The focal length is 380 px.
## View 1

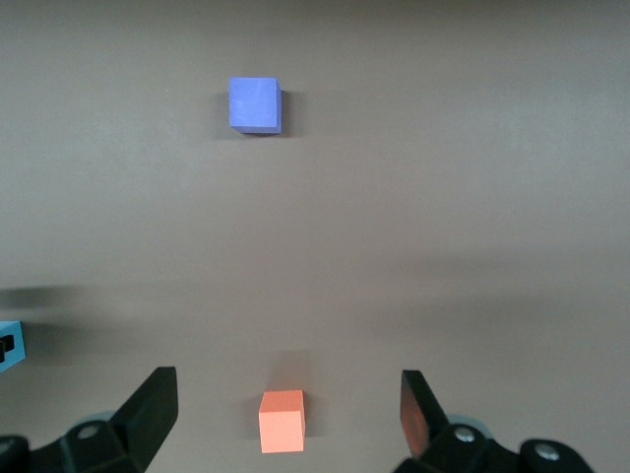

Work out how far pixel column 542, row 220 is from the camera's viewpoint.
about 55.8 cm
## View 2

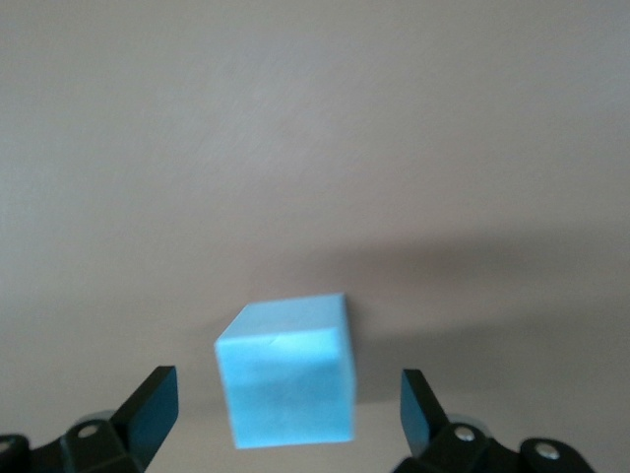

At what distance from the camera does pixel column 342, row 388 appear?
about 17.5 cm
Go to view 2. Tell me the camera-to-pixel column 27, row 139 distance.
about 24.5 cm
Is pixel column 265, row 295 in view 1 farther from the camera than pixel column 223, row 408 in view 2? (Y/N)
Y
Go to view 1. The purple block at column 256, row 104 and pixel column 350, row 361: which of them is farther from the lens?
pixel column 350, row 361
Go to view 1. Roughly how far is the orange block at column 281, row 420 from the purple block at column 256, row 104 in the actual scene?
about 43.3 cm
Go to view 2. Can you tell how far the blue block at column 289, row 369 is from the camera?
about 17.6 cm
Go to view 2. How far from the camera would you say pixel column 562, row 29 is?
about 20.4 cm
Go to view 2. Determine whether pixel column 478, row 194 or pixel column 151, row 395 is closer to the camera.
pixel column 151, row 395
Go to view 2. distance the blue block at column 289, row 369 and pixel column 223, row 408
about 11.0 cm
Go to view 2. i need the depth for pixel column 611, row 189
about 21.2 cm
